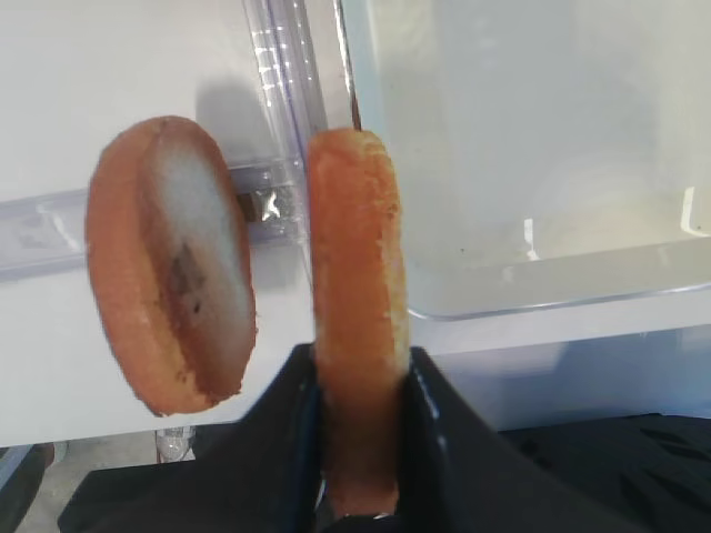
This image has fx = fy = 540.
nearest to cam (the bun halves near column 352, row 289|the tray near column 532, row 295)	the bun halves
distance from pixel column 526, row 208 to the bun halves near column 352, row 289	15 centimeters
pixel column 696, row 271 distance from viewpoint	22 centimeters
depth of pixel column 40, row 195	23 centimeters
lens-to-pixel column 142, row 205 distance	14 centimeters
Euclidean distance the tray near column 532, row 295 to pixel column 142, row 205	15 centimeters
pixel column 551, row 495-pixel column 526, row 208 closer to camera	pixel column 551, row 495
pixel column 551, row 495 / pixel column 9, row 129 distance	23 centimeters
